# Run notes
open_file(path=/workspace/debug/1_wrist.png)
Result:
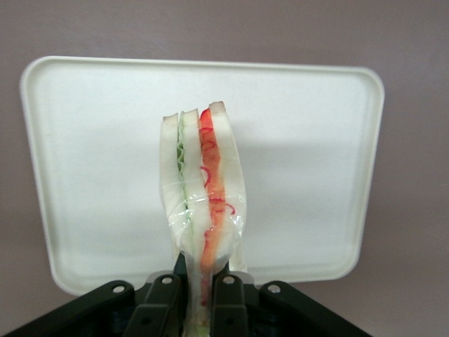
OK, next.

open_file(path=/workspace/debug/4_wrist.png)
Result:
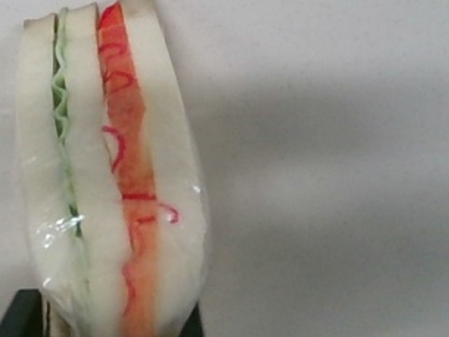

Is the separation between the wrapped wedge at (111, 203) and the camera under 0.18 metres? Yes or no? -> yes
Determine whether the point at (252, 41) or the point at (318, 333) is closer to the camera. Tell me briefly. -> I'd say the point at (252, 41).
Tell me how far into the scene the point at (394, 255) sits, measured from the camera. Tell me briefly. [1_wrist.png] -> 0.377 metres.
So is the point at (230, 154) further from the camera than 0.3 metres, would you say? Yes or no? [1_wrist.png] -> no
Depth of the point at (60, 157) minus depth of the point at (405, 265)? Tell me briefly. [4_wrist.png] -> That's about -0.103 metres.
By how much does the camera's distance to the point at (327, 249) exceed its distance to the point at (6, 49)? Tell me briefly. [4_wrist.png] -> Looks like 0.039 metres.
